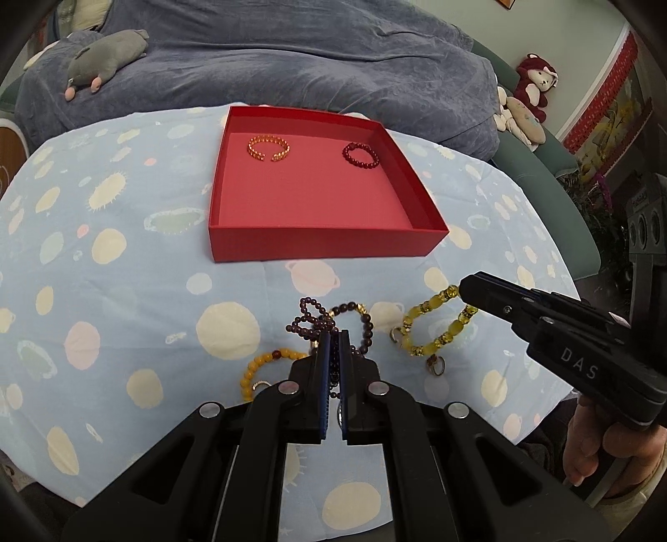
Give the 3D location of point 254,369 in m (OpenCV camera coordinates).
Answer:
(-0.061, 0.076, 0.182)

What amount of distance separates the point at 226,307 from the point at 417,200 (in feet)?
0.83

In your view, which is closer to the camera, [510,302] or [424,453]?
[424,453]

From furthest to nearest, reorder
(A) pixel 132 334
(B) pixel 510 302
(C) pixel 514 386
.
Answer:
(C) pixel 514 386, (A) pixel 132 334, (B) pixel 510 302

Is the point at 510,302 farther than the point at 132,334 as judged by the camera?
No

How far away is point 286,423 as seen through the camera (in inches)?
2.56

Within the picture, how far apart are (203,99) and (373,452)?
3.071 ft

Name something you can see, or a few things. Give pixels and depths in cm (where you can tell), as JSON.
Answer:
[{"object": "dark red bracelet", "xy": [360, 155]}, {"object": "small ring", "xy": [436, 367]}, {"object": "red box", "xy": [325, 244], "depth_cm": 23.3}, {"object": "blue cloth", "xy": [124, 267], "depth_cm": 18.6}, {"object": "gold chain", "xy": [269, 148]}, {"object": "orange bracelet", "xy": [262, 367]}]

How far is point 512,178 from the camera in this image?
0.93m

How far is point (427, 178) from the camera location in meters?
0.41

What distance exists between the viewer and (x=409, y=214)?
1.057 feet

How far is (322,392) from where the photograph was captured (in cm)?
7.7

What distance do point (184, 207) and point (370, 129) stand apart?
0.31m

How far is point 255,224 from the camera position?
9.97 inches

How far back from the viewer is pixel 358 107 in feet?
2.54

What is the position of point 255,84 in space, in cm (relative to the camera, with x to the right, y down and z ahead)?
(-25.1, -59.5, 63.2)

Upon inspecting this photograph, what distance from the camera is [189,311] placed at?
0.622 ft

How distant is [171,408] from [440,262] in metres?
0.32
